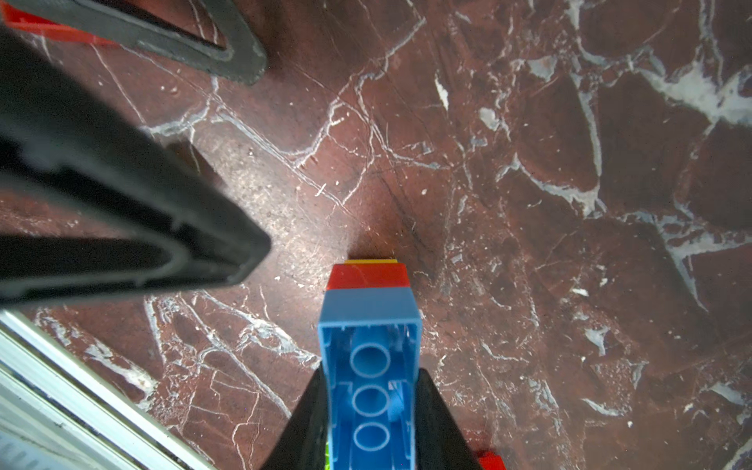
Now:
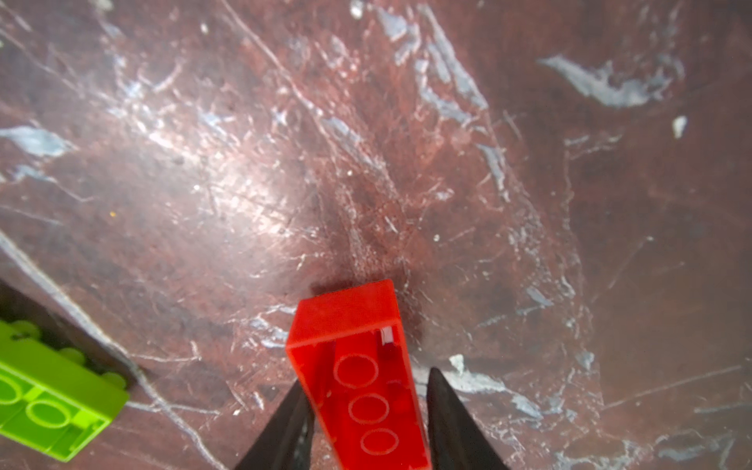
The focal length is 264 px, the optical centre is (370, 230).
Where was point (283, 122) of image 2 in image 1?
[484, 400]
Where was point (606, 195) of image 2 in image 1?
[599, 440]
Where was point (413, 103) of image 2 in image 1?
[532, 402]
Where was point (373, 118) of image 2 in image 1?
[516, 404]
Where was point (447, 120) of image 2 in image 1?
[542, 408]
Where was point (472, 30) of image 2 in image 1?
[558, 388]
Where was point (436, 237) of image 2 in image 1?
[527, 442]
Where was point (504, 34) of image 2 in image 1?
[569, 390]
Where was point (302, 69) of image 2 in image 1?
[497, 388]
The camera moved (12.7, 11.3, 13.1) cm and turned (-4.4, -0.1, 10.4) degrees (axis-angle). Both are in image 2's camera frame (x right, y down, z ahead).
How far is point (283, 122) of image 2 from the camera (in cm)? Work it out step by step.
In image 1: (484, 400)
Lens distortion: small, but non-square pixels can throw off triangulation
Estimated depth ≈ 7.2 cm
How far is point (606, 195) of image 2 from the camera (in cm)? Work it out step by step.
In image 1: (599, 440)
Lens distortion: small, but non-square pixels can throw off triangulation
Estimated depth ≈ 8.5 cm
